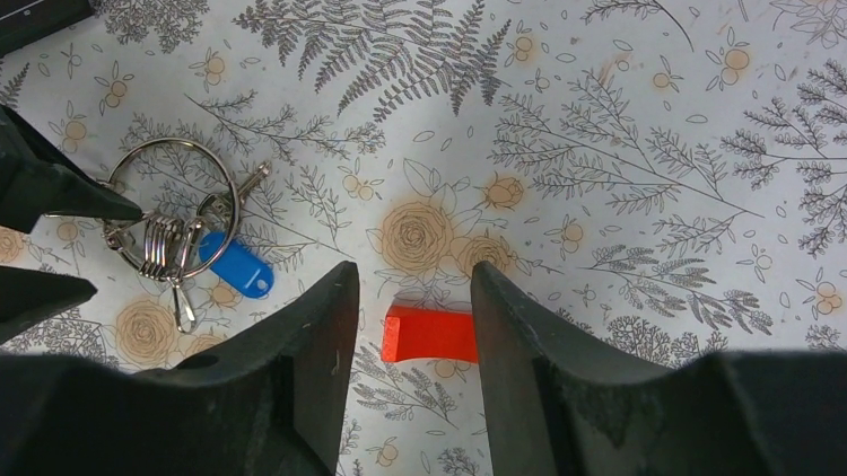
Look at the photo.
For moving the silver key located at (217, 202) to the red block located at (427, 334), state the direction in the image: up or down.
Down.
Judging by the picture, is the silver key located at (217, 202) right of the gripper or left of it?
Left.
For the red block located at (427, 334) to reach the location of the blue-capped key located at (241, 267), what distances along the camera's left/right, up/down and forward/back are needed? Round it.
Left by 11cm; up by 3cm; forward by 2cm.
After a forward step of 20cm, would the gripper's fingertips sit beyond the silver key located at (217, 202)? Answer yes or no.
Yes.
